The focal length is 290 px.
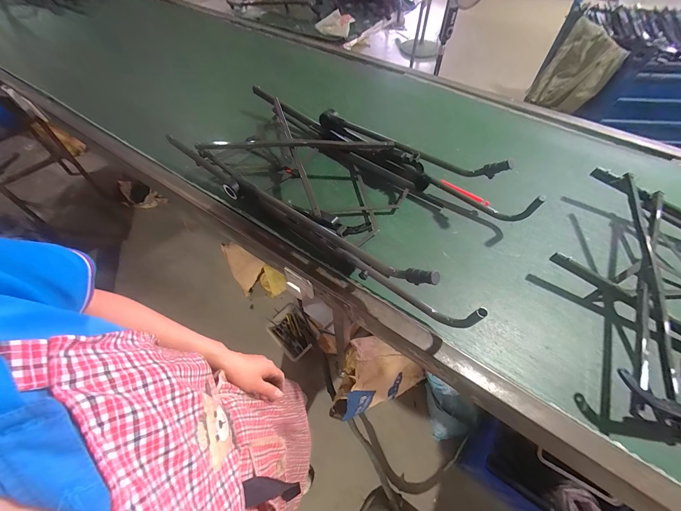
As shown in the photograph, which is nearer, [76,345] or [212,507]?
[76,345]

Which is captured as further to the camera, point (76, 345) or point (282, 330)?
point (282, 330)

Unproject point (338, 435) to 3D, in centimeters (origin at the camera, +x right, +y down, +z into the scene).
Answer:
(-0.7, 73.8, 118.3)

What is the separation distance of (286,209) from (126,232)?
61.66 inches

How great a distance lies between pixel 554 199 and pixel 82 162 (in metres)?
2.578

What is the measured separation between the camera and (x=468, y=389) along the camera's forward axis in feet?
1.994

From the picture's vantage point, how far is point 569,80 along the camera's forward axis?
1.861 metres

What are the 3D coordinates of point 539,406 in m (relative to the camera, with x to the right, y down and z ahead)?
(0.381, 0.290, 0.555)

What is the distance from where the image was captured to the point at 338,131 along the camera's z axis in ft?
3.162

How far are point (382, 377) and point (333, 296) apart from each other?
0.515 m

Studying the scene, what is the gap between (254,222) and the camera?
805 millimetres

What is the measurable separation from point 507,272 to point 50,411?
0.829 m

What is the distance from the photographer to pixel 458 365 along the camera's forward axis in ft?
1.965

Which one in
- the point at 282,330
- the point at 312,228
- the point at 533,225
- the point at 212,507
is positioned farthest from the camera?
the point at 282,330

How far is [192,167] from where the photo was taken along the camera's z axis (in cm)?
90.8

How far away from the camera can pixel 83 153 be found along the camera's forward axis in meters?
1.840

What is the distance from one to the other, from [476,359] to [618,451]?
10.17 inches

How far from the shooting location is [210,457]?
0.269m

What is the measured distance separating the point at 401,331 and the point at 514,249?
40.3cm

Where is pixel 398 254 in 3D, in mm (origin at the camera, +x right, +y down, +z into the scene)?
(158, -1, 790)

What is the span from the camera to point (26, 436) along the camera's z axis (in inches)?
5.40

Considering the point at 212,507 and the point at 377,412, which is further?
the point at 377,412

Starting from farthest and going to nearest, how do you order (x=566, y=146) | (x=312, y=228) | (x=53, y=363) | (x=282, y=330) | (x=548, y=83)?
(x=548, y=83) > (x=282, y=330) > (x=566, y=146) > (x=312, y=228) > (x=53, y=363)
